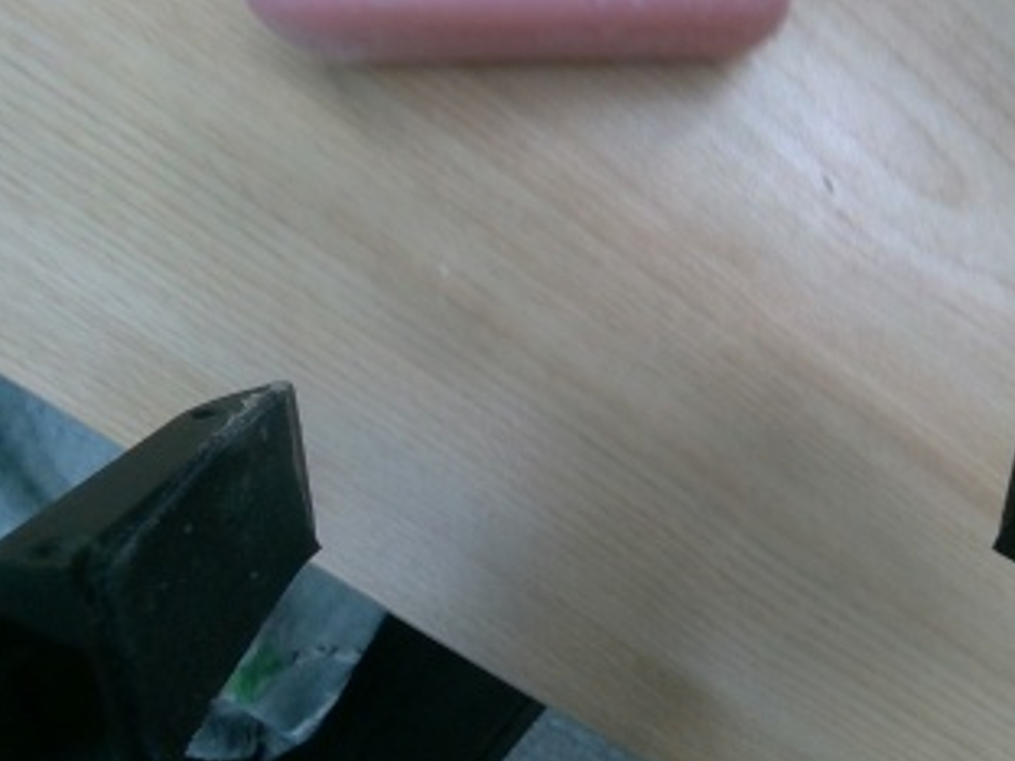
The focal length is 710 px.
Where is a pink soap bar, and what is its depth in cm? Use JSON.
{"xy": [362, 27], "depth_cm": 9.8}
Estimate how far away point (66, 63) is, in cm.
11.9
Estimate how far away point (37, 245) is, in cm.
12.4
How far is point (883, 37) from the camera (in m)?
0.121
